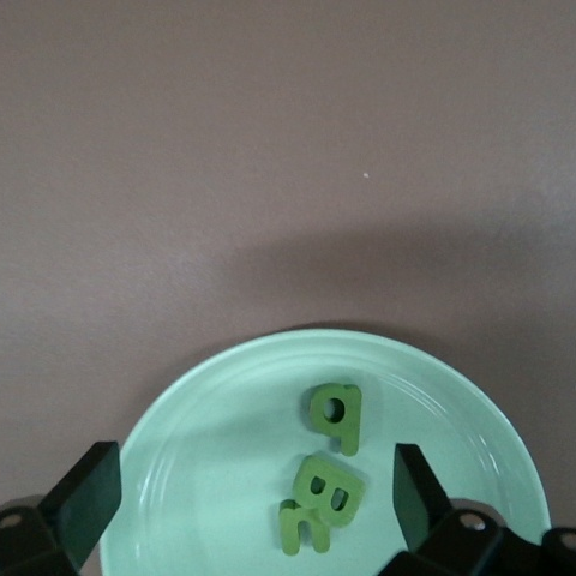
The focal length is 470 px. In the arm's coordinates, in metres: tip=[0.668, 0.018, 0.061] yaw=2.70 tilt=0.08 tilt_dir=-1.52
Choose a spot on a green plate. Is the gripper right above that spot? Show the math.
Green plate: pixel (214, 455)
Going straight down, the gripper lands at: (269, 418)
Error right in the picture ≈ -0.028 m
Error up in the picture ≈ -0.019 m
Picture right, in the arm's axes = (cos(yaw), sin(yaw)) = (cos(2.70), sin(2.70)) = (-0.904, 0.427)
Picture up, in the arm's axes = (-sin(yaw), cos(yaw)) = (-0.427, -0.904)
Move = error right · picture right + error up · picture up = -0.028 · (-0.904, 0.427) + (-0.019) · (-0.427, -0.904) = (0.033, 0.005) m
Goal = tip + move = (0.668, 0.018) + (0.033, 0.005) = (0.701, 0.023) m
Distance to move = √(0.033² + 0.005²) = 0.033 m
Lined up (within 0.02 m)? 0.033 ≥ 0.02, so no
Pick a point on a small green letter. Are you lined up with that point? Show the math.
Small green letter: pixel (339, 423)
Going straight down, the gripper lands at: (269, 418)
Error right in the picture ≈ 0.034 m
Error up in the picture ≈ -0.001 m
Picture right, in the arm's axes = (cos(yaw), sin(yaw)) = (cos(2.70), sin(2.70)) = (-0.904, 0.427)
Picture up, in the arm's axes = (-sin(yaw), cos(yaw)) = (-0.427, -0.904)
Move = error right · picture right + error up · picture up = 0.034 · (-0.904, 0.427) + (-0.001) · (-0.427, -0.904) = (-0.030, 0.015) m
Goal = tip + move = (0.668, 0.018) + (-0.030, 0.015) = (0.638, 0.033) m
Distance to move = √((-0.030)² + 0.015²) = 0.034 m
Lined up (within 0.02 m)? 0.034 ≥ 0.02, so no
